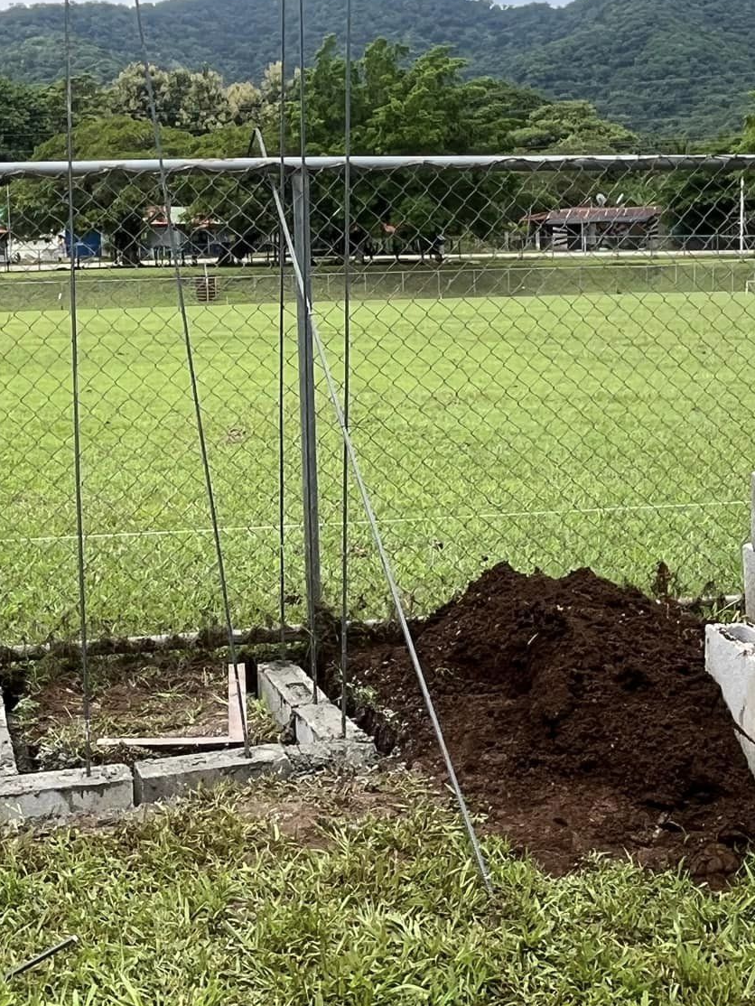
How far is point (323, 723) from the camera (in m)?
3.541
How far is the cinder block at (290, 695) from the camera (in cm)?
384.6
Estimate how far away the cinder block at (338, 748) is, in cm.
333.8
